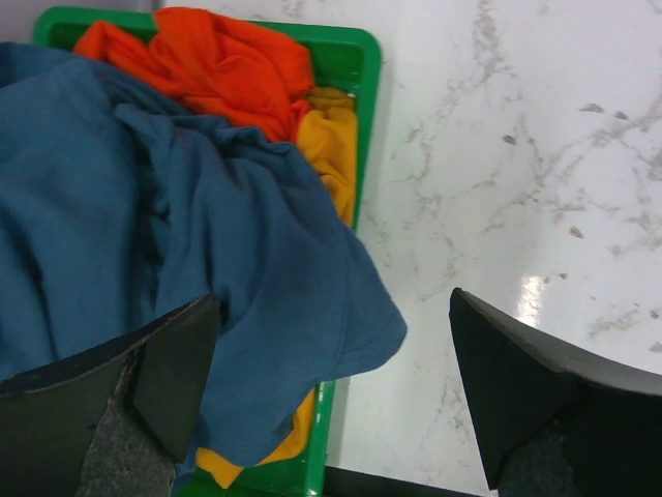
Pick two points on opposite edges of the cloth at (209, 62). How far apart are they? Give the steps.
Physical size ≈ 14.6 cm
Endpoints: (97, 22), (303, 96)
Apparent size = sqrt((303 - 97)^2 + (96 - 22)^2) = 219 px
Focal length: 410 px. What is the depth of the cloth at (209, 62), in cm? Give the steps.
Depth = focal length * physical size / apparent size = 410 * 14.6 / 219 = 27.3 cm
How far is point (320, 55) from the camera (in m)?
0.276
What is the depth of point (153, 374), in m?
0.097
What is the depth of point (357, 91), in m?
0.307
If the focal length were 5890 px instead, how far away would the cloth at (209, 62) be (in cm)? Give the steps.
Depth = focal length * physical size / apparent size = 5890 * 14.6 / 219 = 392.7 cm
